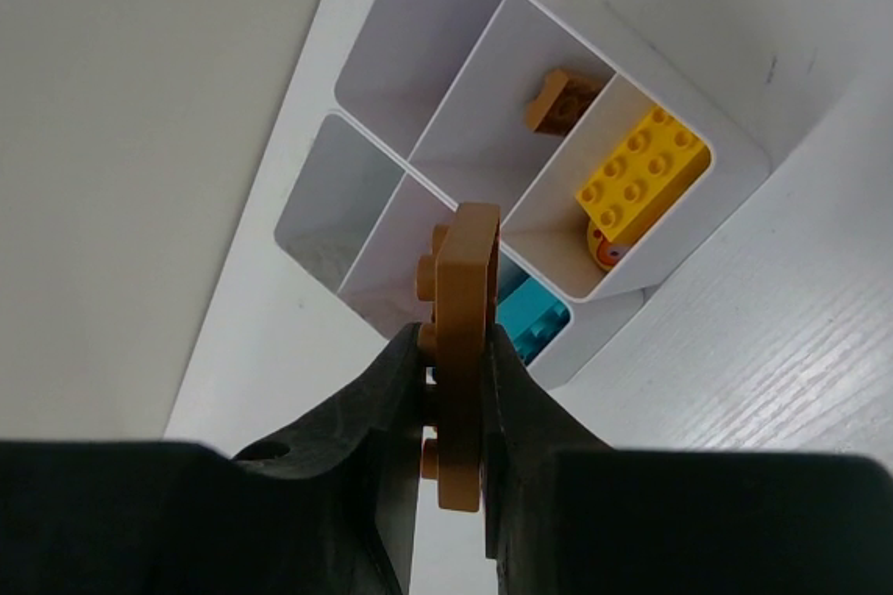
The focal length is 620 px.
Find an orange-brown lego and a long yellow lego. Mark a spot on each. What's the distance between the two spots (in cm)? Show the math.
Orange-brown lego: at (569, 92), depth ≈ 29.7 cm
Long yellow lego: at (659, 160), depth ≈ 26.5 cm
Difference in the image plane ≈ 5.1 cm
Depth difference = 29.7 - 26.5 = 3.2 cm
Distance = sqrt(difference in the image plane^2 + depth difference^2) = sqrt(5.1^2 + 3.2^2) = 6.0 cm
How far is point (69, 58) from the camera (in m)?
0.451
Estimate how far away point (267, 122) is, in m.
0.603
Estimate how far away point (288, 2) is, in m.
0.523
